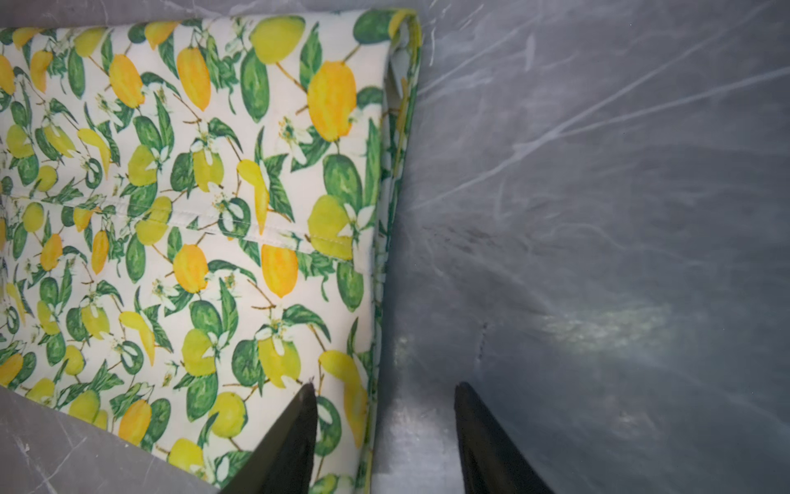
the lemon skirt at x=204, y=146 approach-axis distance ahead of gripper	7.8 centimetres.
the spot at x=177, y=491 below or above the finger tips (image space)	Below.
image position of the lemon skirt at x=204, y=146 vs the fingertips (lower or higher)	Higher.
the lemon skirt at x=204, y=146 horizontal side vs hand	Left.
